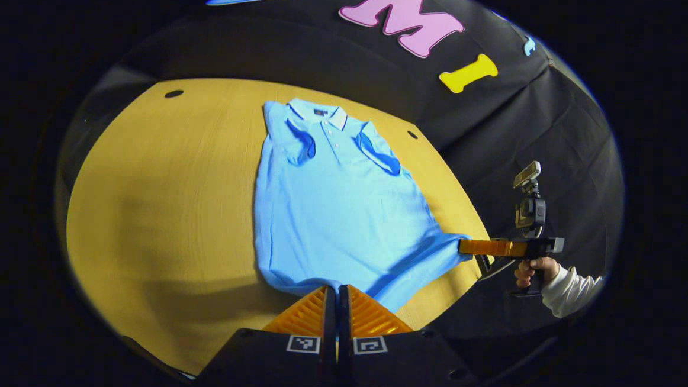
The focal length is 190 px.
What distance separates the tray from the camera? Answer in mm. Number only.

Not found.

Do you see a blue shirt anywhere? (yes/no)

Yes.

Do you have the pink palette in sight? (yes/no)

No.

